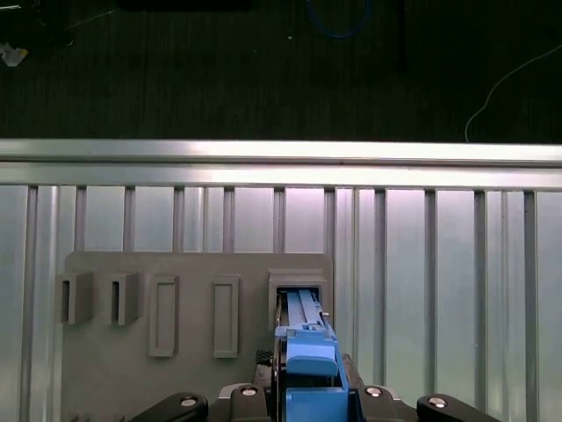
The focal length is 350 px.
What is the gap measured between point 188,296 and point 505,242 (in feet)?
0.830

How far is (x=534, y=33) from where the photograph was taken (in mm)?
1117

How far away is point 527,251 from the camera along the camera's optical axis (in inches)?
10.80

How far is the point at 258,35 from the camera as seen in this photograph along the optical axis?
1.114 m

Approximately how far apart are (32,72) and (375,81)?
1111 mm

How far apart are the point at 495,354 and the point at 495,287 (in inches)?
2.06

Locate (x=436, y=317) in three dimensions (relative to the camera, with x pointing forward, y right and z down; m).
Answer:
(0.272, 0.122, 0.081)

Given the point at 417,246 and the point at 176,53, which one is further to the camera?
the point at 176,53

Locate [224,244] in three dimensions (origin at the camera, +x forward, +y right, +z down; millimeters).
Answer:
(274, -45, 23)

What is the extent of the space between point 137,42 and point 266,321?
3.782 feet

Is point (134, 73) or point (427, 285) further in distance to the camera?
point (134, 73)

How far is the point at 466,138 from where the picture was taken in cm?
109.6

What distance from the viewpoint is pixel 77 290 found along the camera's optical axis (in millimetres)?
246

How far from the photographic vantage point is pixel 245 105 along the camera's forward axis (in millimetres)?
1101

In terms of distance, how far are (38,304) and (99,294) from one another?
5.6 centimetres

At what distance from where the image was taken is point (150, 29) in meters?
1.111

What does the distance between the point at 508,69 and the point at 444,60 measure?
210 mm

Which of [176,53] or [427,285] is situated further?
[176,53]

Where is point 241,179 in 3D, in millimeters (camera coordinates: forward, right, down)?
(276, -31, -28)

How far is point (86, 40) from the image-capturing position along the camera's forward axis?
3.648 ft

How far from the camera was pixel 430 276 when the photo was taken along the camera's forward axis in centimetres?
27.4
